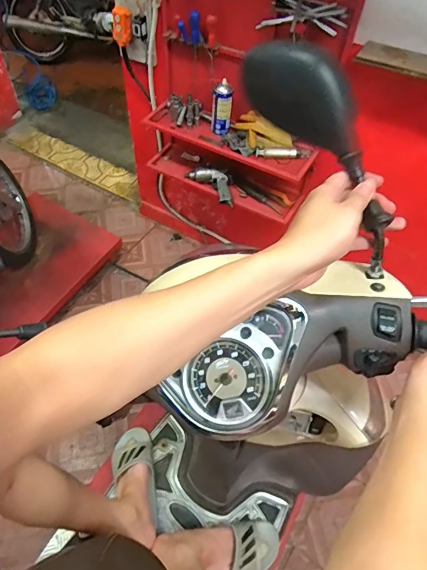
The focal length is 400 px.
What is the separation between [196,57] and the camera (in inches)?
49.38

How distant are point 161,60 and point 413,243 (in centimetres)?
105.1

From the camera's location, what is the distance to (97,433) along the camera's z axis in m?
1.512

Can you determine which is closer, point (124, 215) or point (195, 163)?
point (195, 163)

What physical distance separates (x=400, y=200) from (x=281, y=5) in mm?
672

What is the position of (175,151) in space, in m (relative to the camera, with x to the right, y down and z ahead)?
(-0.158, -0.549, 1.615)

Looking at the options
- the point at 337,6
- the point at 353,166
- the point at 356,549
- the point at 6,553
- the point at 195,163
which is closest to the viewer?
the point at 356,549

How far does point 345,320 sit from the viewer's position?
443 millimetres

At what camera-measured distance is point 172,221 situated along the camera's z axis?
205.3 centimetres

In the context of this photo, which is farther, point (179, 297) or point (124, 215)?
point (124, 215)

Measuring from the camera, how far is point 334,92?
1.284ft

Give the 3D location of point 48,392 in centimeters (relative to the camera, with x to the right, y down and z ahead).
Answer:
(-12.6, 8.1, 30.5)

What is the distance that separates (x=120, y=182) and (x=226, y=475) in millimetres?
1741

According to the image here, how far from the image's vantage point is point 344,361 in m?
0.461

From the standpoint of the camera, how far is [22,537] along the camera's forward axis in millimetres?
1394

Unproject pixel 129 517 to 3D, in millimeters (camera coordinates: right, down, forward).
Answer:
(-178, 482, 870)

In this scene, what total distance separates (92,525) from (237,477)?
322 mm

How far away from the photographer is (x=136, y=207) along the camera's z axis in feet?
7.060

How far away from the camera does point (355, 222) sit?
1.215 ft

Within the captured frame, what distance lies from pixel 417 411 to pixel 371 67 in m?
0.999

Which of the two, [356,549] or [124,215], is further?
[124,215]

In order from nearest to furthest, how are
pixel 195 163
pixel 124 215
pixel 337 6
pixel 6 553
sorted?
pixel 337 6
pixel 6 553
pixel 195 163
pixel 124 215

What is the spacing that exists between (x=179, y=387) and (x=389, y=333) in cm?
23.4
